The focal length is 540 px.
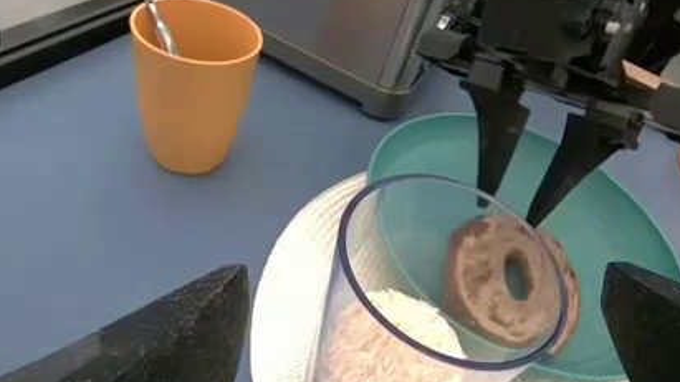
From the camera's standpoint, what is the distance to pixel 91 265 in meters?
0.324

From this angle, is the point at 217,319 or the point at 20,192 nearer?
the point at 217,319

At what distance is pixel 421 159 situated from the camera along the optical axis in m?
0.453

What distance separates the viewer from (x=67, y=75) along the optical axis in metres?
0.440

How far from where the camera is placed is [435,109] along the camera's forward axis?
542mm

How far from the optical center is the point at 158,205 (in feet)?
1.209

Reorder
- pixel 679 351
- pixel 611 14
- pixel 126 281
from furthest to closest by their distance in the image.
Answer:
pixel 126 281 → pixel 611 14 → pixel 679 351

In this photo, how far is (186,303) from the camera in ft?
0.288

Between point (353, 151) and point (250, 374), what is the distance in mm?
222

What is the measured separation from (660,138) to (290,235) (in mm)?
508

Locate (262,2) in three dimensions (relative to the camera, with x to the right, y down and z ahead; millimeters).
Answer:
(-68, -168, 485)

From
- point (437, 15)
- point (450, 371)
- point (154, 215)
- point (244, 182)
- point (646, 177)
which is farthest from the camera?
point (646, 177)

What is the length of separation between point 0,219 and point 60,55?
0.170 metres

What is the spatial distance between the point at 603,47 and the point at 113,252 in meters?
0.300

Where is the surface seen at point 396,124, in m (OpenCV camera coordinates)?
(0.054, -0.062, 0.506)

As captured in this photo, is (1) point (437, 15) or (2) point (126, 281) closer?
(2) point (126, 281)

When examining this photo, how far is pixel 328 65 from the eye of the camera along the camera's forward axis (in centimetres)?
49.0

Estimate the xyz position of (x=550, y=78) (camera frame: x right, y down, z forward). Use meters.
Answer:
(0.119, -0.064, 0.297)

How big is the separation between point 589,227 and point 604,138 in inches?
7.26

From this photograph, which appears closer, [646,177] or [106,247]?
[106,247]

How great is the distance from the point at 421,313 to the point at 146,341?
18.5cm

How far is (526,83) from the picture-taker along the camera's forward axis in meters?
0.321

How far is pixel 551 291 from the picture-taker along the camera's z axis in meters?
0.191
